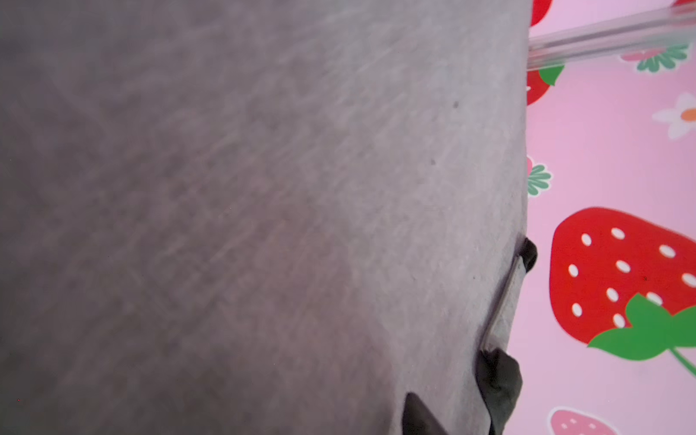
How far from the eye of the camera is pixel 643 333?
37.3 cm

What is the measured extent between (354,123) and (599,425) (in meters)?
0.493

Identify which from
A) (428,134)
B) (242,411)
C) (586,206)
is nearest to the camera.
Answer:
(242,411)

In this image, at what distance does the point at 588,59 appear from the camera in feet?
1.690

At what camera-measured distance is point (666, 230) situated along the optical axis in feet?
1.306

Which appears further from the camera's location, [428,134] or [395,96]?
[428,134]

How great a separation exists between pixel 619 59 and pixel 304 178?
638 millimetres

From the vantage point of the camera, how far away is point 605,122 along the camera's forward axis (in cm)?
47.4

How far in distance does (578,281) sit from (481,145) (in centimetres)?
37.1

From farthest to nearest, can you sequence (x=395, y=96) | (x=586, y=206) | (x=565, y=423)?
(x=586, y=206) > (x=565, y=423) > (x=395, y=96)

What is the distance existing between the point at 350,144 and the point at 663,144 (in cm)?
55.6

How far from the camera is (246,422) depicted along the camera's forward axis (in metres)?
0.056

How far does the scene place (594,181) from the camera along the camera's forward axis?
454mm

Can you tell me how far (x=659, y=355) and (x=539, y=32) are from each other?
1.540 ft

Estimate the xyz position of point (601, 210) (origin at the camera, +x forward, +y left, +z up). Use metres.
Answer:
(0.438, -0.352, 0.007)

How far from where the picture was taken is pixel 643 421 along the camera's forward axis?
347mm

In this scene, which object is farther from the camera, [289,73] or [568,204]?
[568,204]

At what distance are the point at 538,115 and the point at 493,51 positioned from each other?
437mm

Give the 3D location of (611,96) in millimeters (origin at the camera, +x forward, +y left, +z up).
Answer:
(482, -391, 167)

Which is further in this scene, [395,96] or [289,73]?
[395,96]

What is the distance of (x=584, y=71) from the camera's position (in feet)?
1.682

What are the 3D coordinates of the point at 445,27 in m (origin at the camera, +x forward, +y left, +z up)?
(0.114, -0.035, 0.064)

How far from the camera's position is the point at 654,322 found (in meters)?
0.372
